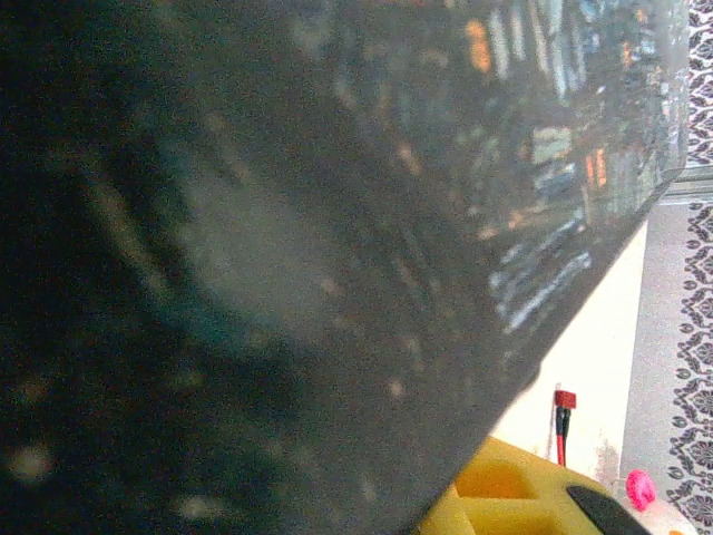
camera to the surface at column 637, row 505 distance pls
In centimetres, please. 37.9 centimeters
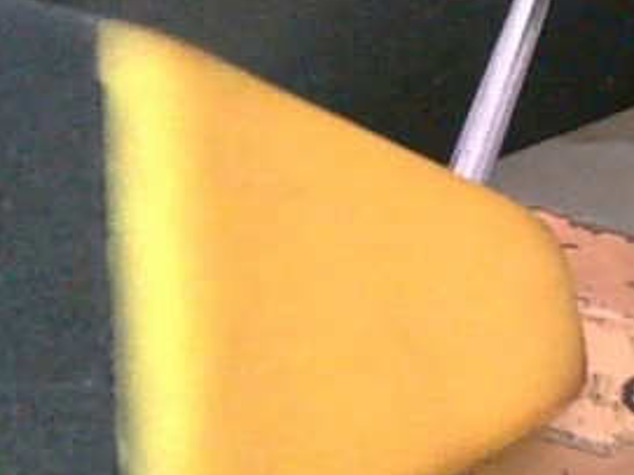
camera to the surface at column 457, row 225 distance pls
In centimetres, please. 6.7 centimeters
